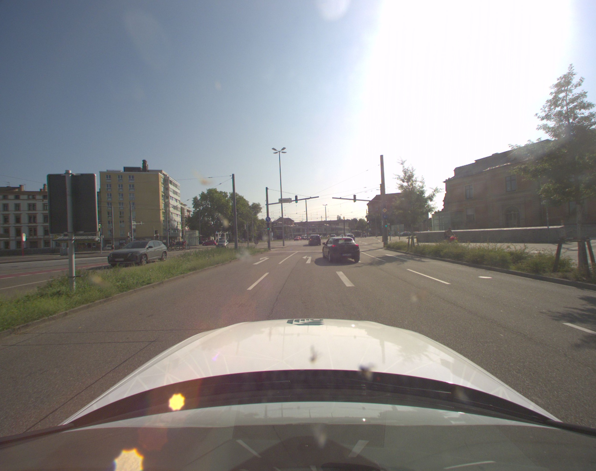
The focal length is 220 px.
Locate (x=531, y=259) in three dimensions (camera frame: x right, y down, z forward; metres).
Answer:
(7.85, 0.85, 7.63)

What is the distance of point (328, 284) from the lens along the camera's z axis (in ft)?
22.9

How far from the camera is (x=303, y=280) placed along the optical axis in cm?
763

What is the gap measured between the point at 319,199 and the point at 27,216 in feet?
277

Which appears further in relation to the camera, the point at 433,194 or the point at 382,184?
the point at 382,184

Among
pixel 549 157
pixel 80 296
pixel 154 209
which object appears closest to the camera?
pixel 80 296

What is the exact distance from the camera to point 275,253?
816 inches

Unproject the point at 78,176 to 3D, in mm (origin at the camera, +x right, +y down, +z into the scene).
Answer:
(-6121, -1568, 6092)

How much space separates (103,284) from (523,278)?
12.7 metres

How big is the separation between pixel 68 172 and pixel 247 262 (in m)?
8.73

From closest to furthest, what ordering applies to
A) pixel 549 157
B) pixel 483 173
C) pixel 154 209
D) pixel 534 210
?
pixel 549 157
pixel 534 210
pixel 483 173
pixel 154 209

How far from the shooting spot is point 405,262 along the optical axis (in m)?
12.0

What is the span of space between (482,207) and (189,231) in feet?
215

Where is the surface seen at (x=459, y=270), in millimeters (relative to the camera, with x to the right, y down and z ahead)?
(6278, 1432, 8925)

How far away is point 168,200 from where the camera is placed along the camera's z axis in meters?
73.6

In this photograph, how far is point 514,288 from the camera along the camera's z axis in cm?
592

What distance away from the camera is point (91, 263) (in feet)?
61.1

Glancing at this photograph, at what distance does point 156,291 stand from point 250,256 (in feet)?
35.0

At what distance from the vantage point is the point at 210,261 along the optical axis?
11036 mm

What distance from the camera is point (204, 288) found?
6.55m

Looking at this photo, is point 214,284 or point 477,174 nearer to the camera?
point 214,284

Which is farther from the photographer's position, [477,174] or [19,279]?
[477,174]

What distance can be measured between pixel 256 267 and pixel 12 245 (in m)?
91.8
